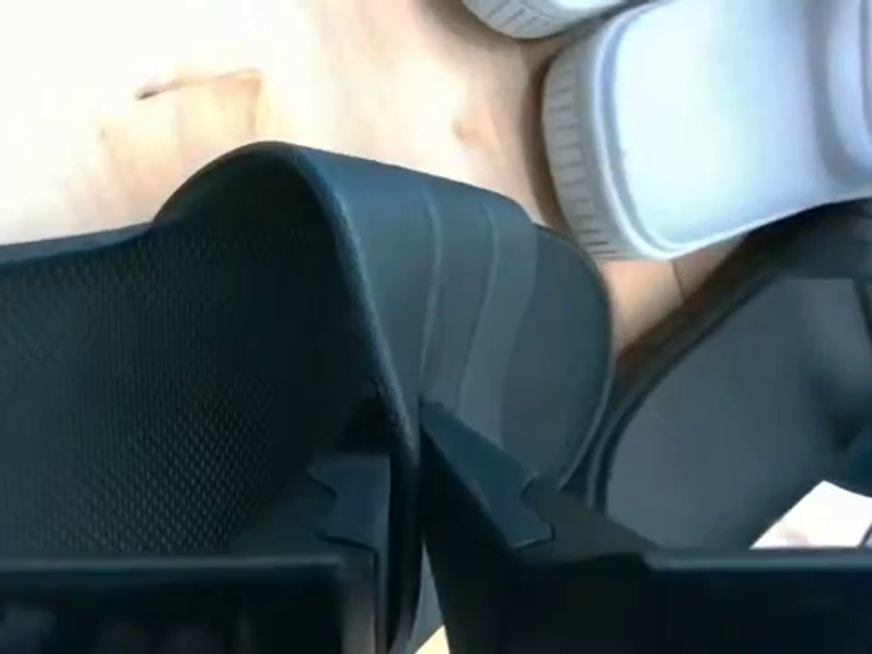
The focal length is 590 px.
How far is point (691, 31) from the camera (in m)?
0.177
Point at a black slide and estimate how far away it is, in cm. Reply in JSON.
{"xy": [758, 409], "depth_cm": 22.3}
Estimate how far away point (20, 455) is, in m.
0.118
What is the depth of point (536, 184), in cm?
18.8
